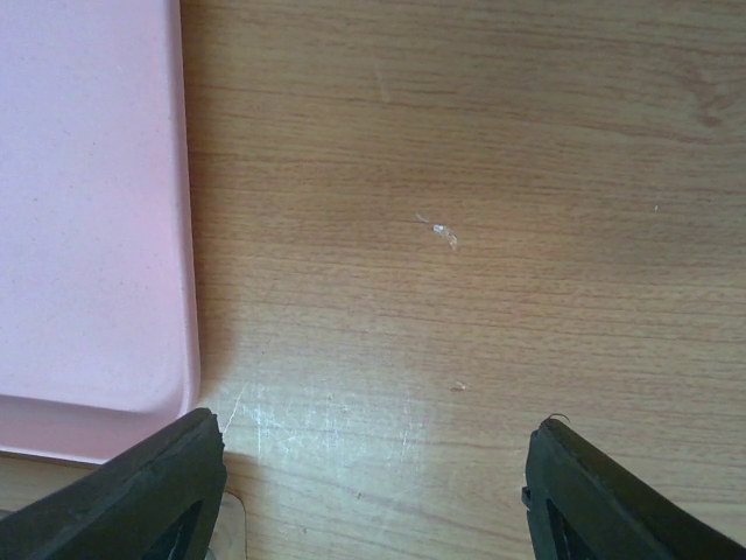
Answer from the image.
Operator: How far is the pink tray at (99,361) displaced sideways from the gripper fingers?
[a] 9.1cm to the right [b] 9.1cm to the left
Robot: [b] 9.1cm to the left
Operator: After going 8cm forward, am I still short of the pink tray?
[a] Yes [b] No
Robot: [b] No
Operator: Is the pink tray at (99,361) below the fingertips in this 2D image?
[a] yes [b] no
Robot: [b] no
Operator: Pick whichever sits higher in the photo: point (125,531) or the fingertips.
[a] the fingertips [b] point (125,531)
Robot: [a] the fingertips
